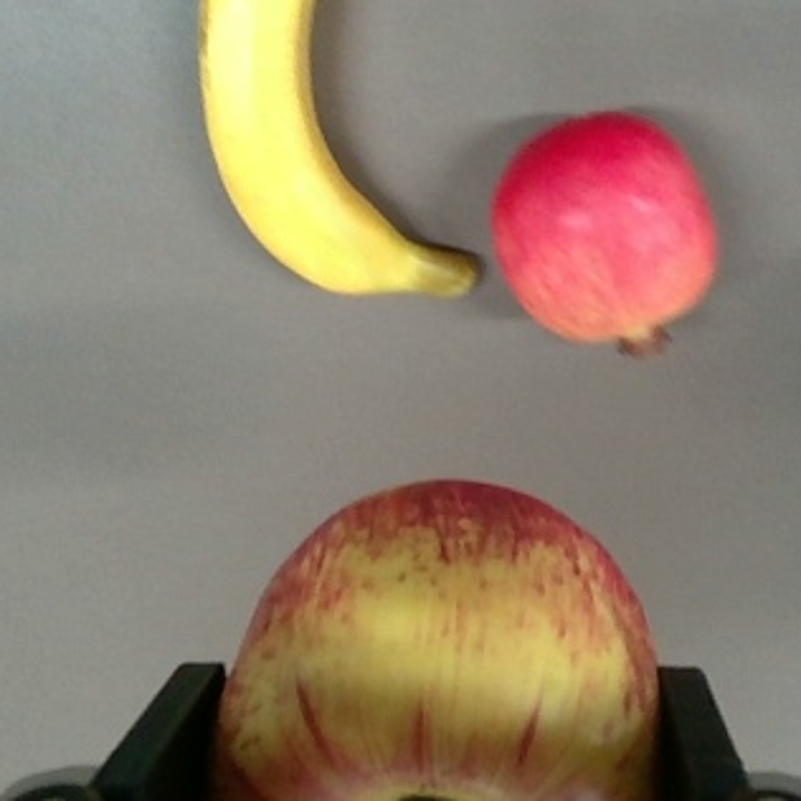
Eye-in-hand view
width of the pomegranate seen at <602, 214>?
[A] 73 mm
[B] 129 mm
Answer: [A]
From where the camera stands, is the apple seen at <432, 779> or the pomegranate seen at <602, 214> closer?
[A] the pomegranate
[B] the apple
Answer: [B]
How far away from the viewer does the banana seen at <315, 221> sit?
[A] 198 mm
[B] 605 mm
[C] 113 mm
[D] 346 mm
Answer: [D]
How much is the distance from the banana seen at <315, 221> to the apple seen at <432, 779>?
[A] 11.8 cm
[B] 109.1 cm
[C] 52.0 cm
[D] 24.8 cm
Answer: [D]
